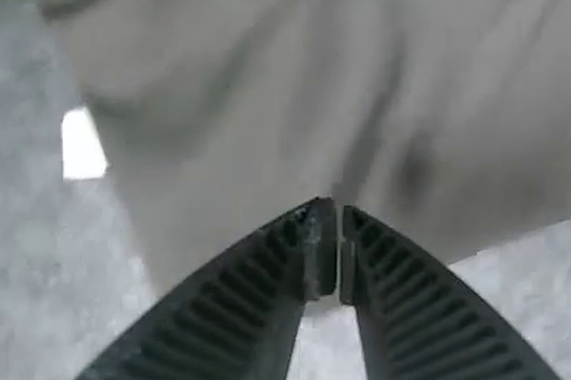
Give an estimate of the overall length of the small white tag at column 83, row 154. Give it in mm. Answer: About 21 mm.
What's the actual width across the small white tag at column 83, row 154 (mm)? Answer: About 11 mm.
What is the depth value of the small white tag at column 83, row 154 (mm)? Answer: About 187 mm.
